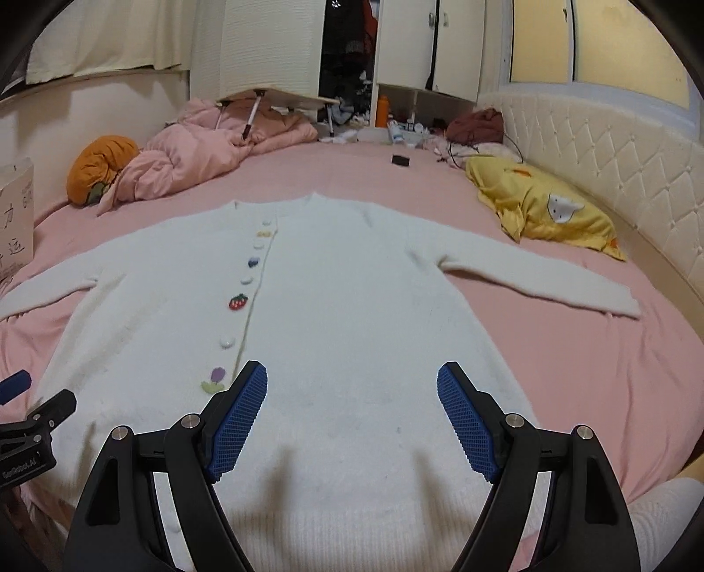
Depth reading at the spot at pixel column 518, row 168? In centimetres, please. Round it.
~65 centimetres
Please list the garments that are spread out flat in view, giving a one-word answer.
Cardigan
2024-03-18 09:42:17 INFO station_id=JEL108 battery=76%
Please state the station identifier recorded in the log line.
Station JEL108
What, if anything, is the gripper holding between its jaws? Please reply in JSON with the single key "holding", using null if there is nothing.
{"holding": null}
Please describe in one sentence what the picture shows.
A white knitted cardigan with decorative buttons is spread out on a pink-covered bed, with black and blue gripper jaws in the foreground and bedding, pillows and cabinets behind it.
